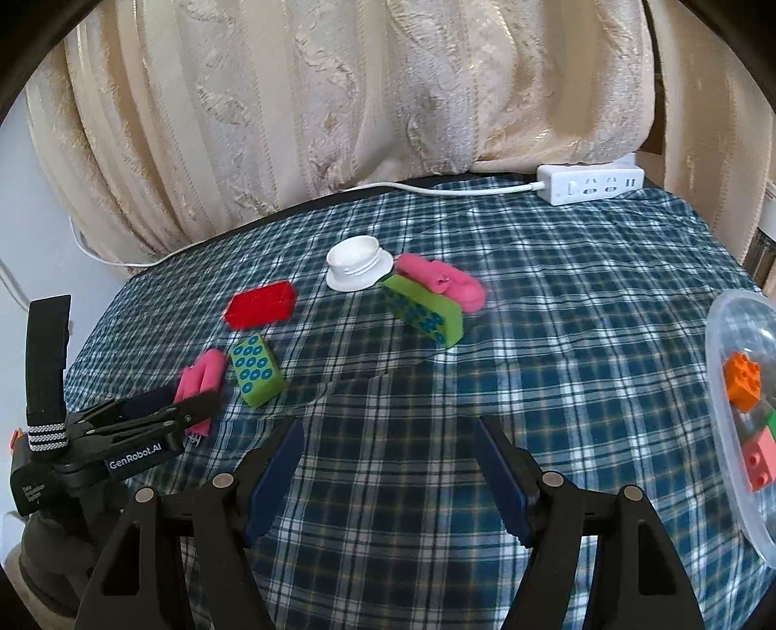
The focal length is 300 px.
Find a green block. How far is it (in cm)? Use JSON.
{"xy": [427, 311], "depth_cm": 18.5}
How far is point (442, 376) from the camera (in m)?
0.178
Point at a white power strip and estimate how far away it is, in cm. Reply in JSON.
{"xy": [567, 184], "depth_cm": 27.0}
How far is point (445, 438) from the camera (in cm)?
15.5
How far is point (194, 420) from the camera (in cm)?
17.2
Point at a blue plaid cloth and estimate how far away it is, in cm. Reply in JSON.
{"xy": [583, 348], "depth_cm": 16.5}
